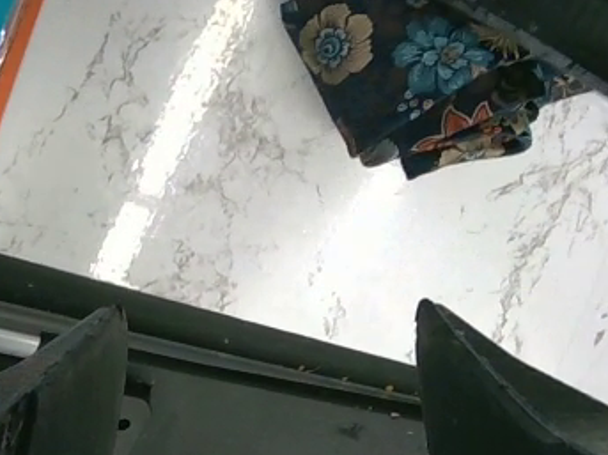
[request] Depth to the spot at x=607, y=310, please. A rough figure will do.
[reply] About 15 inches
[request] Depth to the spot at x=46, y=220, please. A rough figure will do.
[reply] About 10 inches
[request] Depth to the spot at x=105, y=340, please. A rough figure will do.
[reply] About 5 inches
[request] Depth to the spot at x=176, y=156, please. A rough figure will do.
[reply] About 10 inches
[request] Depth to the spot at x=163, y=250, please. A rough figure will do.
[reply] About 10 inches
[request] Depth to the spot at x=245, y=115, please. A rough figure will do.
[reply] About 10 inches
